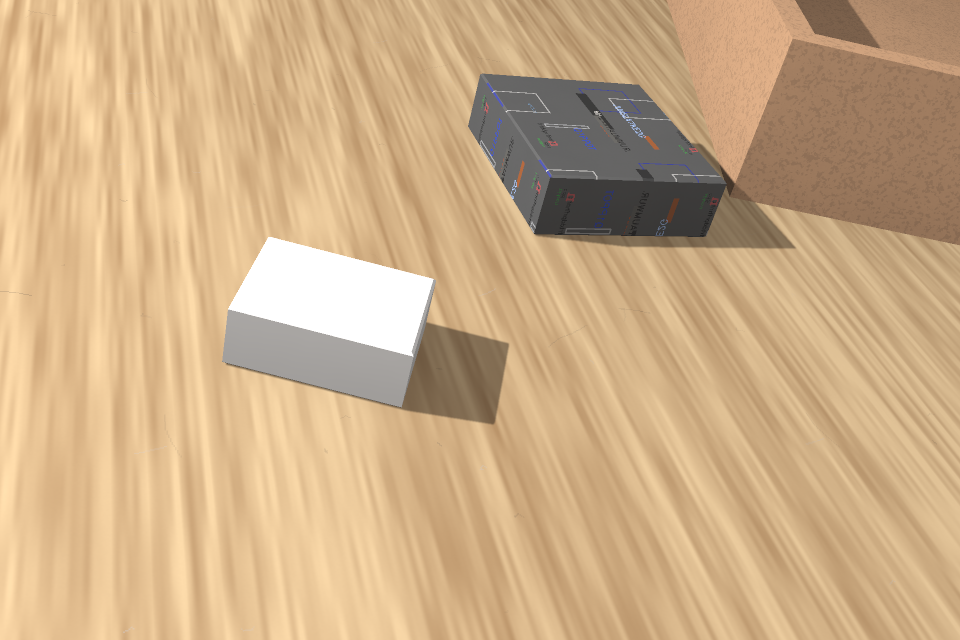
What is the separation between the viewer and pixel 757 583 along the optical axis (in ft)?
1.027

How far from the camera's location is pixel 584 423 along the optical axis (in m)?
0.353

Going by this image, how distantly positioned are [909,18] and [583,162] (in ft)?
1.483

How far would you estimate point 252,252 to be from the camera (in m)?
0.388

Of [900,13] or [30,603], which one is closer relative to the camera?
[30,603]

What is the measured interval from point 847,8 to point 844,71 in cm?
33.4

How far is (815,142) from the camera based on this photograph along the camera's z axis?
0.487m

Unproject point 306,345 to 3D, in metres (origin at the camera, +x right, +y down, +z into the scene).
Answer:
(-0.050, 0.007, 0.330)

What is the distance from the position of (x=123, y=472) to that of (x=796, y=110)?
12.51 inches

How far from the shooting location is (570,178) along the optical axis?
16.82 inches

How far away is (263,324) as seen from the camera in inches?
12.91

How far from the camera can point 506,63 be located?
57.0 centimetres

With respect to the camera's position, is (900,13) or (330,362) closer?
(330,362)

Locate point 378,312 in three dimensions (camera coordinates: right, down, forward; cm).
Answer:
(-3.0, -0.2, 34.0)

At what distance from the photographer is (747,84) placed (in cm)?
50.9

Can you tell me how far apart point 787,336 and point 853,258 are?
0.272 ft
